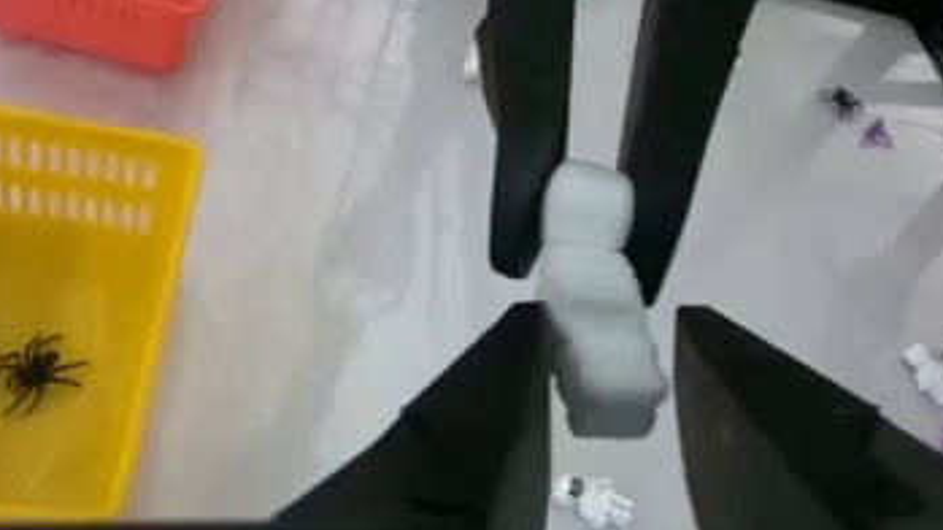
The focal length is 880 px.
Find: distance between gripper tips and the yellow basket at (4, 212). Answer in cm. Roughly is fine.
33 centimeters
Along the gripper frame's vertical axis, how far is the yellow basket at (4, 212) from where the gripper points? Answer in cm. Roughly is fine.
7 centimeters down
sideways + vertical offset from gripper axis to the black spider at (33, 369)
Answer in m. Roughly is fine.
0.20 meters left, 0.12 meters down
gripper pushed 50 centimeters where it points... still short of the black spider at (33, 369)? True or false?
false
